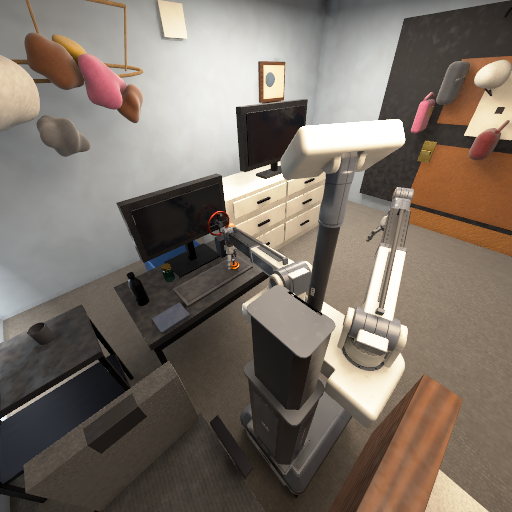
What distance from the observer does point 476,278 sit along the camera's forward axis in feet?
8.439

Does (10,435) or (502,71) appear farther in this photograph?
(502,71)

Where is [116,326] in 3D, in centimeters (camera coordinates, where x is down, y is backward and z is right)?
(67.7, -219.9, -133.9)

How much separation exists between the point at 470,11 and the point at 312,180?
216.4 centimetres

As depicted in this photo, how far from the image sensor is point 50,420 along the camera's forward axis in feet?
4.182

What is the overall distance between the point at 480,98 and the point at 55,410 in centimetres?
456.6

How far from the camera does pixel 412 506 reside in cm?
59.6

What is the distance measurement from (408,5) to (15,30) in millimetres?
3866

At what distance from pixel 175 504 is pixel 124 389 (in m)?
0.637

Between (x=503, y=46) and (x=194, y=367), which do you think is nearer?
(x=194, y=367)

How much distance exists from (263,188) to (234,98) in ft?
4.786

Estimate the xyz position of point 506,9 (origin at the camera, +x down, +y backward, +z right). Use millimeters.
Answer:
(-2304, -2140, 2341)

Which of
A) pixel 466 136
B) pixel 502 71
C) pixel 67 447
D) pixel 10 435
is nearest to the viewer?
pixel 67 447

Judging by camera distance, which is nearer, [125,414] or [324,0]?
[125,414]

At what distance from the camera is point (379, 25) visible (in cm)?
292.6

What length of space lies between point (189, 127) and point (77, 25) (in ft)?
3.731

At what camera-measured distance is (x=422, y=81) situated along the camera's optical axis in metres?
2.764

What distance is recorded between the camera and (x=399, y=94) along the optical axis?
9.760 feet

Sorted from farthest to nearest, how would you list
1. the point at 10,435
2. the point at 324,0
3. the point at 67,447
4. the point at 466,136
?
1. the point at 324,0
2. the point at 466,136
3. the point at 10,435
4. the point at 67,447

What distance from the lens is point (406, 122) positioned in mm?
3047

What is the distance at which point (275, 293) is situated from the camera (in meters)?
0.726

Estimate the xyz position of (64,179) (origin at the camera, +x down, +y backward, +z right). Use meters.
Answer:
(-0.716, -2.145, -1.793)

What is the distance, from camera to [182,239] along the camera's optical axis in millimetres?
1585
